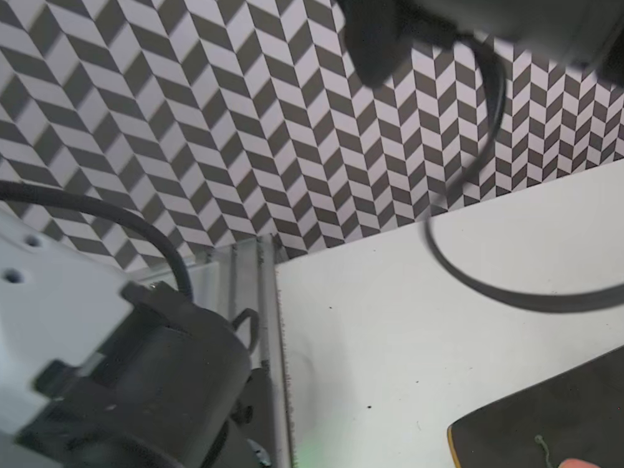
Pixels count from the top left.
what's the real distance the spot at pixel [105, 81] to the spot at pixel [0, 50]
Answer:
0.068 meters
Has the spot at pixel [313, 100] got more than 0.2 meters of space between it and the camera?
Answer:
Yes
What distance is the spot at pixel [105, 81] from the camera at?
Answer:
0.448 meters
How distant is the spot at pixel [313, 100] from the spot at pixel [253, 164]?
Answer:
0.091 meters
